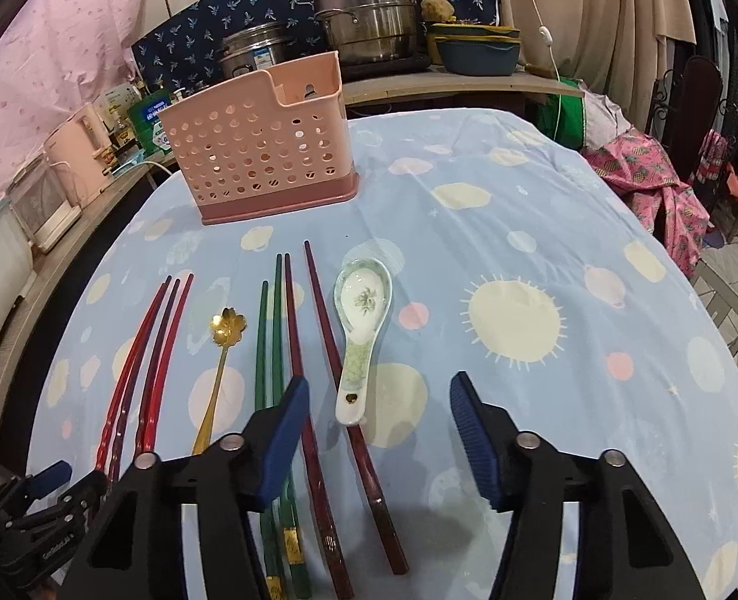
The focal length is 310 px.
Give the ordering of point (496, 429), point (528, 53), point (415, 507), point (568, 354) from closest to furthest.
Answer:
point (496, 429), point (415, 507), point (568, 354), point (528, 53)

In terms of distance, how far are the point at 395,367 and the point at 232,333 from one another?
11.4cm

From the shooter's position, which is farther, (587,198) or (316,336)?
(587,198)

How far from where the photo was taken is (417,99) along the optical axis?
1.960 ft

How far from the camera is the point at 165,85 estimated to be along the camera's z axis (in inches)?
34.58

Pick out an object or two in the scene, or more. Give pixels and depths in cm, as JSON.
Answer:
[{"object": "gold flower spoon", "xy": [218, 368], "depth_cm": 19.0}, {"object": "white ceramic spoon", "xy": [361, 328], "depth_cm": 19.0}, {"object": "pink perforated utensil holder", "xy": [268, 146], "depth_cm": 25.2}]

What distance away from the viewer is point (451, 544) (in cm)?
10.5

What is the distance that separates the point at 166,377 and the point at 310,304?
4.92 inches

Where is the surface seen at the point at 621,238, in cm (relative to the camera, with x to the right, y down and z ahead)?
(22.0, -5.5, 20.2)

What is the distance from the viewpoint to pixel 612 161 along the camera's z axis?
58.2 cm

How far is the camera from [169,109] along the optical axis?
21.4cm

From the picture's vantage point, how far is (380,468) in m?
0.136

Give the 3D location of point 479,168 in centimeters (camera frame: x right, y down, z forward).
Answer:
(11.8, -14.2, 30.1)

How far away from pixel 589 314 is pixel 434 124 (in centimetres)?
38.1

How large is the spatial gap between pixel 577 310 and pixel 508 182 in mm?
164

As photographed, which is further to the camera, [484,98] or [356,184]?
[484,98]

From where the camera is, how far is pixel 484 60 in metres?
0.553

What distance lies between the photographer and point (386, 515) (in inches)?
4.70
